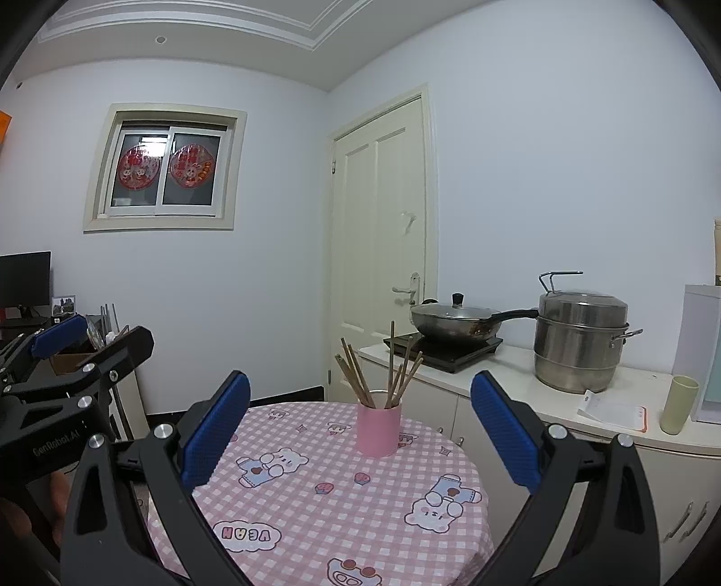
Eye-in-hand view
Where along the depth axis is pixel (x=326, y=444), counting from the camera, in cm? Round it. 49 centimetres
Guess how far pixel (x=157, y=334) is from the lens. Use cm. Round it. 136 centimetres
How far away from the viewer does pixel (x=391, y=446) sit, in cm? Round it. 46 centimetres
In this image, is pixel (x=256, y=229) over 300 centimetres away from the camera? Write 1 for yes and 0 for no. 0
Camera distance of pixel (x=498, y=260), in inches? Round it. 40 inches
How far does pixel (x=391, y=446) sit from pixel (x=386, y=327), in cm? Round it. 109 centimetres
